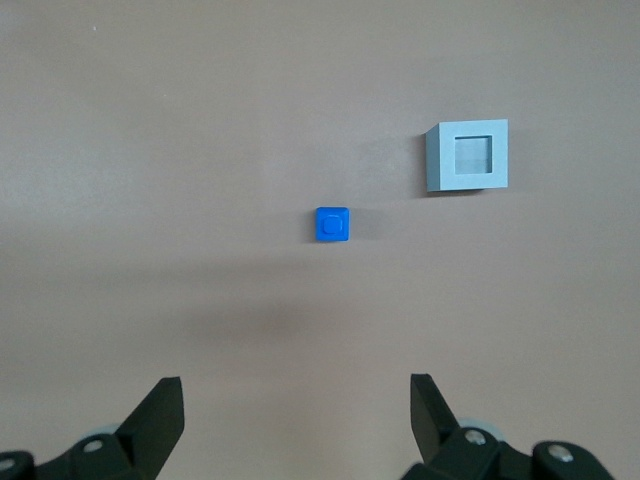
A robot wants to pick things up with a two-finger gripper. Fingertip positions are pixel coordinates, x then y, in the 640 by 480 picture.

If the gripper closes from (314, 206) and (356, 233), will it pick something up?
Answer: Yes

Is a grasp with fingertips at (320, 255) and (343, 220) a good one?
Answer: No

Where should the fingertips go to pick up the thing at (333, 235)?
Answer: [[309, 223], [355, 223]]

